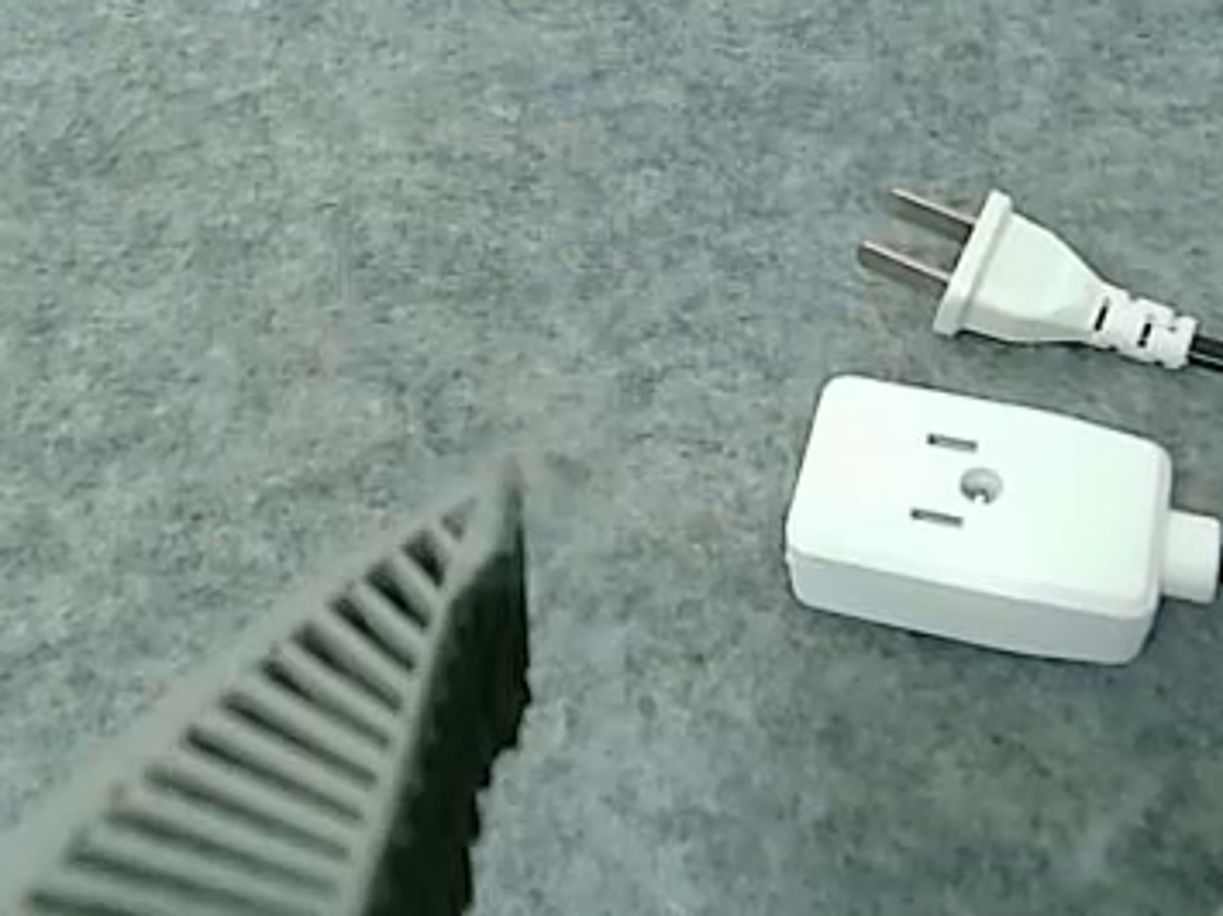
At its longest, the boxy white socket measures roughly 0.058 m.
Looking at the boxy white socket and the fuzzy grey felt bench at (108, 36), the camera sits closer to the boxy white socket.
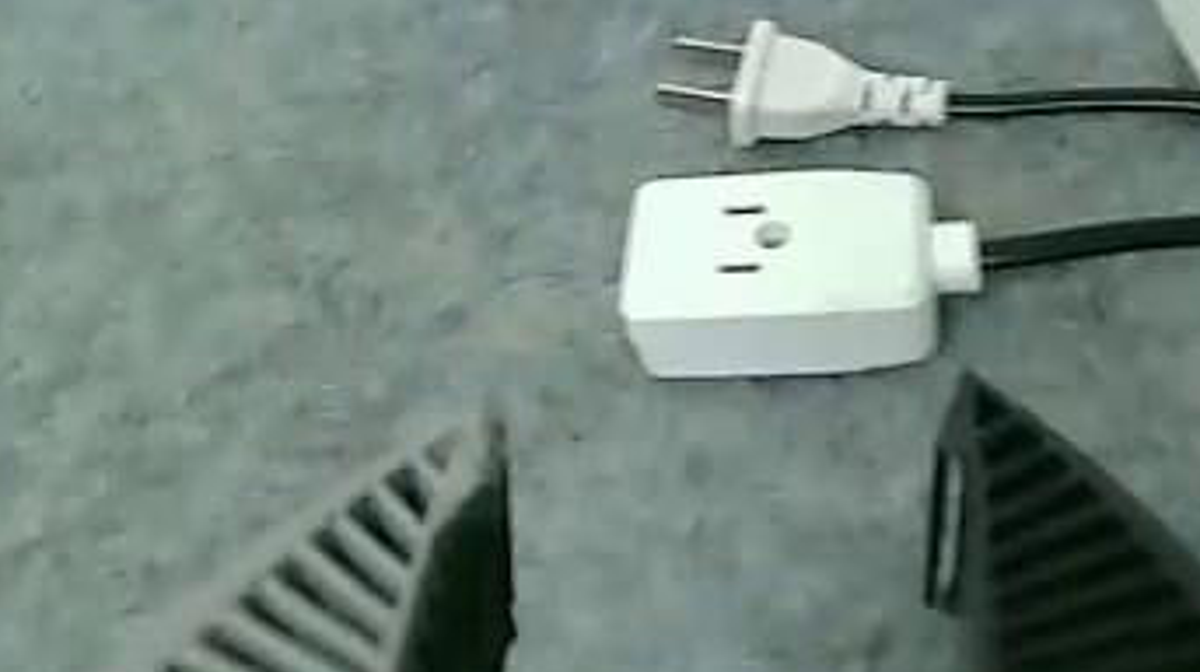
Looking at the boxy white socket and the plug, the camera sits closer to the boxy white socket.
